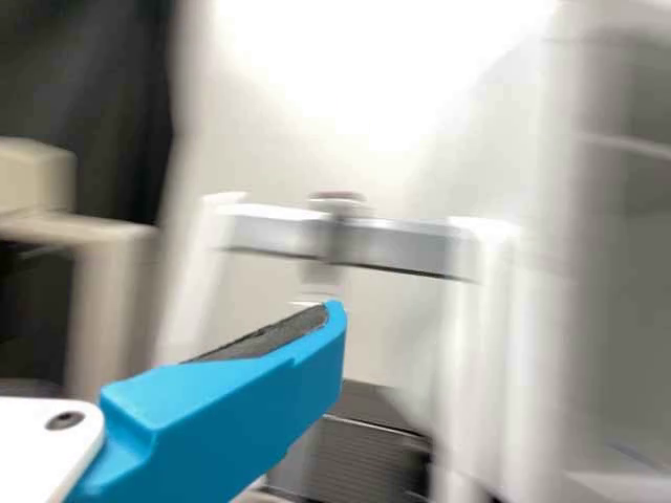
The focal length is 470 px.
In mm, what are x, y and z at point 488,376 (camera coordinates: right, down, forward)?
(122, 100, 378)

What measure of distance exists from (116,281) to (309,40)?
2.915ft

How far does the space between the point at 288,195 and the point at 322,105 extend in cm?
23.1

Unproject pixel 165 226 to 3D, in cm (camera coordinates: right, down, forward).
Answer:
(-43.5, -6.1, 121.2)

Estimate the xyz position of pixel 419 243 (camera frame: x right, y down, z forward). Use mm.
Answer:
(83, -7, 461)

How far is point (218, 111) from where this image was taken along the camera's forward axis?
1197 mm

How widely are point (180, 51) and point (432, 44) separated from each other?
615mm

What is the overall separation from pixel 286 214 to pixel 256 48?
856 millimetres

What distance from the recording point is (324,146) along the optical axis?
1.134m

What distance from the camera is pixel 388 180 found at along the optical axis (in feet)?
3.595

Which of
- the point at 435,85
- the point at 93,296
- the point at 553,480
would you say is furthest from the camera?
the point at 435,85

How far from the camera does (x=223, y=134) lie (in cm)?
119.2

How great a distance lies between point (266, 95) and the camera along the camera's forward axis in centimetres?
117.3

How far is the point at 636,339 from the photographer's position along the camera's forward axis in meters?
0.573

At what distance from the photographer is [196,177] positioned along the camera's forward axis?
120.4cm

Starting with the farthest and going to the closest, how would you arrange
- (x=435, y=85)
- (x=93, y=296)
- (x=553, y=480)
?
(x=435, y=85)
(x=93, y=296)
(x=553, y=480)

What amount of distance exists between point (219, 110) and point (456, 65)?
0.583 m

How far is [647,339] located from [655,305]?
4.2 centimetres

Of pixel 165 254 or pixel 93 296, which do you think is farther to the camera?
pixel 165 254

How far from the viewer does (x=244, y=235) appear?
488 mm

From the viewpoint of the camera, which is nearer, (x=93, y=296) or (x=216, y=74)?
(x=93, y=296)

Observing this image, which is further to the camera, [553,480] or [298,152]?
[298,152]

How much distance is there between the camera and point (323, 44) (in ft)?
3.775
